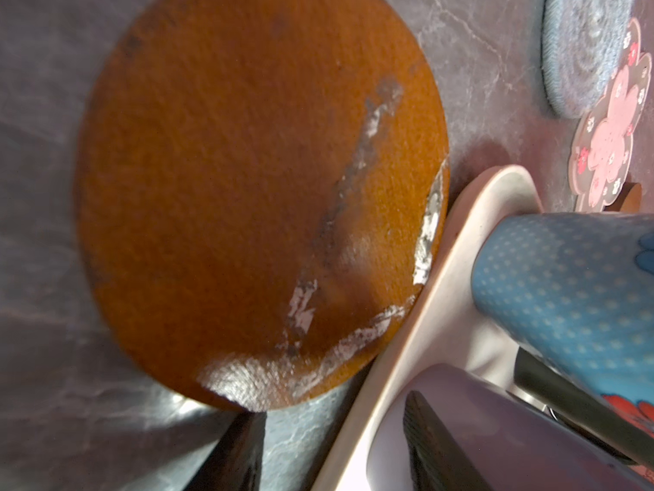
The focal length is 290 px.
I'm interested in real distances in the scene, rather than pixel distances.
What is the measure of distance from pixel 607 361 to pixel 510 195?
0.076 meters

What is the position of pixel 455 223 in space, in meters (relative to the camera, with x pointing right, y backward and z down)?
(0.053, -0.117, -0.009)

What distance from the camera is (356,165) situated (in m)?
0.083

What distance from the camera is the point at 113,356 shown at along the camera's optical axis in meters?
0.070

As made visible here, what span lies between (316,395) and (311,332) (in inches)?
0.94

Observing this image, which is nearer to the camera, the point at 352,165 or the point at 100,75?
the point at 100,75

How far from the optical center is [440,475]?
2.52 inches

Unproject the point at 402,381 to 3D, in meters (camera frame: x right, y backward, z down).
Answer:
(0.036, -0.138, 0.060)

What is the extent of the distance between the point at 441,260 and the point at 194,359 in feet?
0.295

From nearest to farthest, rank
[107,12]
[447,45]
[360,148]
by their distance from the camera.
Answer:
1. [107,12]
2. [360,148]
3. [447,45]

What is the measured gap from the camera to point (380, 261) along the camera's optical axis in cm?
9.7

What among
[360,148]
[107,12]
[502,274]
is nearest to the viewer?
[107,12]

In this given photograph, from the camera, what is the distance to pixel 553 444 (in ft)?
0.349

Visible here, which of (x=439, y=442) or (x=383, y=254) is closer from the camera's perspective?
(x=439, y=442)

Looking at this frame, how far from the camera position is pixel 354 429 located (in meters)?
0.117

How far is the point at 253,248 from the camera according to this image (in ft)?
0.242

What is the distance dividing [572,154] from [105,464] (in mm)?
280

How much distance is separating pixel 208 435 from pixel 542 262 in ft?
0.465

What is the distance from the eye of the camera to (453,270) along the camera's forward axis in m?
0.139

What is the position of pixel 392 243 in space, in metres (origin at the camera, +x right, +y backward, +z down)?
(0.022, -0.098, -0.001)

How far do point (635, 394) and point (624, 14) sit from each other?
21.6 centimetres

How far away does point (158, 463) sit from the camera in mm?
83

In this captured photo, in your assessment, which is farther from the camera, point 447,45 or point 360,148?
point 447,45
